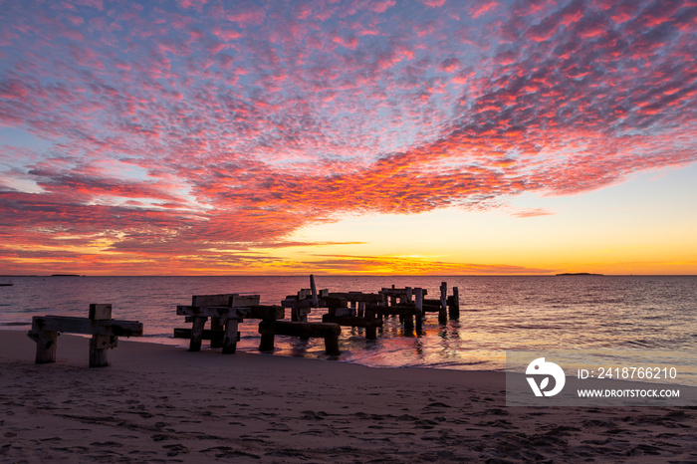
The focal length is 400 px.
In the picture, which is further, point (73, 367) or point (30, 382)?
point (73, 367)

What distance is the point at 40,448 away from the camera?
4129mm

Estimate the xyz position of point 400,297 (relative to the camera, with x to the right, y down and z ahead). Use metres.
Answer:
(4.35, 5.42, 33.03)

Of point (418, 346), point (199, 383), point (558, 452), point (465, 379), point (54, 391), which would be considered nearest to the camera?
point (558, 452)

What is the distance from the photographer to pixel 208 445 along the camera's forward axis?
14.6 feet

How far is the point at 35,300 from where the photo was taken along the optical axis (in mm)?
51000

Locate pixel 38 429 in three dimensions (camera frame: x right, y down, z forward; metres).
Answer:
(-3.71, 2.36, 4.75)

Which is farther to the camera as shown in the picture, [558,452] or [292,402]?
[292,402]

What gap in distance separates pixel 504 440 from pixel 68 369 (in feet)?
30.4

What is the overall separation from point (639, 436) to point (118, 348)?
15.2 meters

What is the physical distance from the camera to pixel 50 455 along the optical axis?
13.0 feet

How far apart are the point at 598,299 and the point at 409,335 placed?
48715 mm

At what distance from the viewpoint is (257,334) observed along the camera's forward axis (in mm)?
21156

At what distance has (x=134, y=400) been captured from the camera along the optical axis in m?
6.40

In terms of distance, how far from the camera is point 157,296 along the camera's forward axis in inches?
2408

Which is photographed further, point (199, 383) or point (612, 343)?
point (612, 343)

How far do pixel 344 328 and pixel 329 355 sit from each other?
1120cm

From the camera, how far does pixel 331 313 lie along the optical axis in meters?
21.4

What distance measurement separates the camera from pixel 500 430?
18.3 ft

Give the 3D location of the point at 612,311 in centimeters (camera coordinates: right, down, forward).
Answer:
(2588, 775, 3891)

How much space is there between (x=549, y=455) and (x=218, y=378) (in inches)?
271

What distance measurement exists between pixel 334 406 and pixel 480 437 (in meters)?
2.51

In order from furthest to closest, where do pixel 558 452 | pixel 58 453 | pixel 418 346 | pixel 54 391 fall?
pixel 418 346 → pixel 54 391 → pixel 558 452 → pixel 58 453
